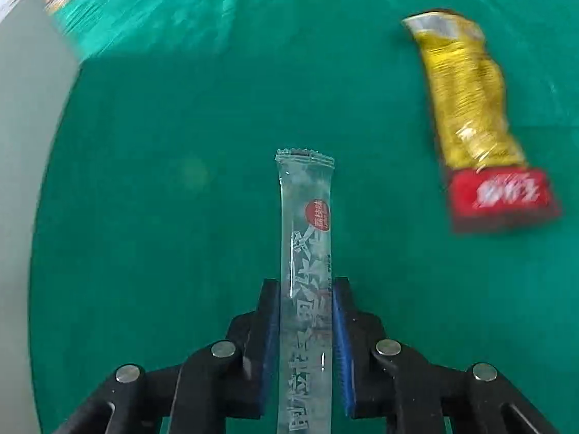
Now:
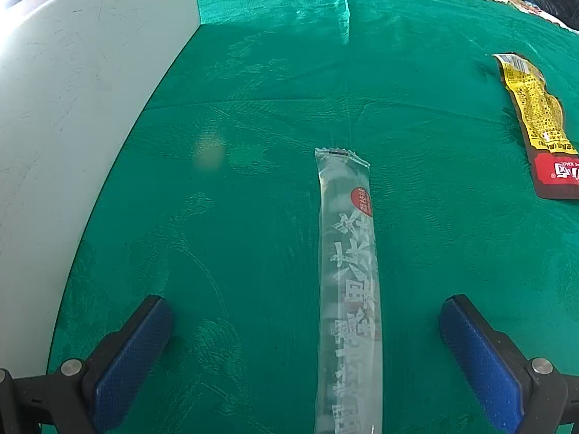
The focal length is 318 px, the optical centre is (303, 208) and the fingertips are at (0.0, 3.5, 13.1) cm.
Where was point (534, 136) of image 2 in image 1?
[453, 147]
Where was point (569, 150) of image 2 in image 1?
[503, 158]
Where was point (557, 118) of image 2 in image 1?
[493, 103]
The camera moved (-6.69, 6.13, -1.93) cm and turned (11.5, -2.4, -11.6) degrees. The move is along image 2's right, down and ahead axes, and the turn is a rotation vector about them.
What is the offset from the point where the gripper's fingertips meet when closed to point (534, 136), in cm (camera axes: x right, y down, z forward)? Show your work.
Match in image 1: (453, 147)
Lens distortion: too large to triangulate
Estimated depth ≈ 16.3 cm
Right of the camera ≈ 15.1 cm
Down from the camera ≈ -4.7 cm
From the fingertips = (right, down, depth) − fingertips = (15.1, -4.7, 16.3) − (0.0, 3.5, 13.1) = (15.1, -8.2, 3.2) cm
Between the fingers? no
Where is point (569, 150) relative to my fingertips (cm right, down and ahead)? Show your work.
Match in image 1: (503, 158)
Lens distortion: too large to triangulate
Estimated depth ≈ 14.9 cm
Right of the camera ≈ 17.3 cm
Down from the camera ≈ -3.8 cm
From the fingertips = (right, down, depth) − fingertips = (17.3, -3.8, 14.9) − (0.0, 3.5, 13.1) = (17.3, -7.3, 1.8) cm
Between the fingers? no
